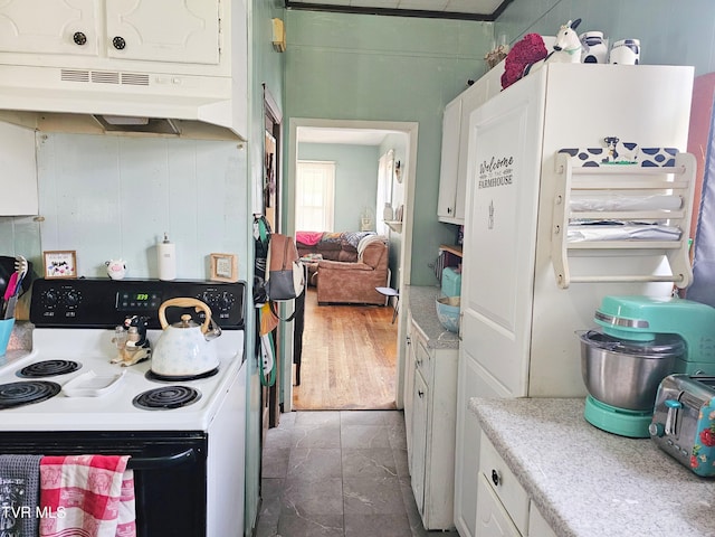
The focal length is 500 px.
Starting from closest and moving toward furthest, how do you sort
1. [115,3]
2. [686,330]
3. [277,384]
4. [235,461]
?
[686,330] < [115,3] < [235,461] < [277,384]

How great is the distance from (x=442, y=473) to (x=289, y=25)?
109 inches

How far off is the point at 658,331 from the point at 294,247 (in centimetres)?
147

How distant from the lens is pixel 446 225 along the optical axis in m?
3.46

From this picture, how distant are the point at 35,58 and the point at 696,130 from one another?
1.99m

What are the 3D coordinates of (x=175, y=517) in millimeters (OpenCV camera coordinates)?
(-469, 642, 1280)

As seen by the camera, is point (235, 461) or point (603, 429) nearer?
point (603, 429)

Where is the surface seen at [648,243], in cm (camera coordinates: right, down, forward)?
(78, -7, 134)

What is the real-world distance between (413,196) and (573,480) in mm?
2559

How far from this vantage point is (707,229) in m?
1.46

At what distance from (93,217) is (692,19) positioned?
2.09 m

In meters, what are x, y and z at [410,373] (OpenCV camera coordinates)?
(0.33, 0.66, 3.11)

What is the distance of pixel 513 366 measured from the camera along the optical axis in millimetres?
1512

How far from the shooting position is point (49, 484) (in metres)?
1.17

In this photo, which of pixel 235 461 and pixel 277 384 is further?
pixel 277 384

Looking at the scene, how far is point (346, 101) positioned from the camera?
3.29 m

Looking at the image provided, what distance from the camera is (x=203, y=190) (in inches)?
72.0

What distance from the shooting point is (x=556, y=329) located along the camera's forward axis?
144 cm

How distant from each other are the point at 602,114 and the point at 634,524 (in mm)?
1029

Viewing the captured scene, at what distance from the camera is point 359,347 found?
5062 millimetres

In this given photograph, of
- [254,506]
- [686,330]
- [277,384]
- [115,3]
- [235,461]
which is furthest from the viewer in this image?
[277,384]

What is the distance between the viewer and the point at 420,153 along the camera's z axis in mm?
3369

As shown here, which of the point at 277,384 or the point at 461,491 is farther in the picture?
the point at 277,384
